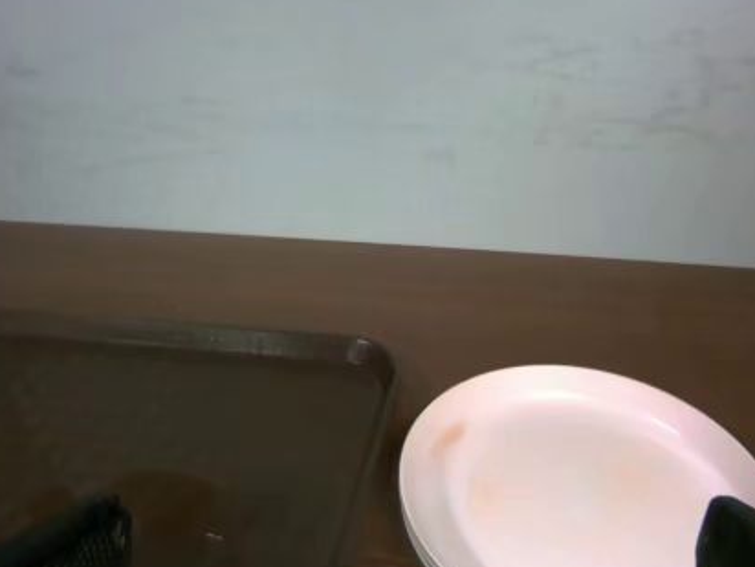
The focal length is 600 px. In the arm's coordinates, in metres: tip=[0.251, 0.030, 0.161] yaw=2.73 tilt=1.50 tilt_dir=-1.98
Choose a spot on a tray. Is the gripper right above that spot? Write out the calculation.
Tray: pixel (10, 411)
Spot straight below the gripper: below the image
Offset right in the image ~ -0.269 m
Offset up in the image ~ 0.242 m
Image right, in the arm's axes = (cos(yaw), sin(yaw)) = (cos(2.73), sin(2.73)) = (-0.916, 0.400)
Image up, in the arm's axes = (-sin(yaw), cos(yaw)) = (-0.400, -0.916)
Move = offset right * image right + offset up * image up = -0.269 * (-0.916, 0.400) + 0.242 * (-0.400, -0.916) = (0.150, -0.329) m
Target = tip + move = (0.251, 0.030) + (0.150, -0.329) = (0.401, -0.299) m
Distance to move = sqrt(0.150**2 + (-0.329)**2) = 0.362 m
Lined up (within 0.02 m)? 0.362 >= 0.02, so no
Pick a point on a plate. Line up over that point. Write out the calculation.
Plate: pixel (568, 466)
Spot straight below the gripper: below the image
Offset right in the image ~ 0.087 m
Offset up in the image ~ 0.184 m
Image right, in the arm's axes = (cos(yaw), sin(yaw)) = (cos(2.73), sin(2.73)) = (-0.916, 0.400)
Image up, in the arm's axes = (-sin(yaw), cos(yaw)) = (-0.400, -0.916)
Move = offset right * image right + offset up * image up = 0.087 * (-0.916, 0.400) + 0.184 * (-0.400, -0.916) = (-0.153, -0.134) m
Target = tip + move = (0.251, 0.030) + (-0.153, -0.134) = (0.098, -0.104) m
Distance to move = sqrt((-0.153)**2 + (-0.134)**2) = 0.203 m
Already lined up (within 0.02 m)? 0.203 >= 0.02, so no
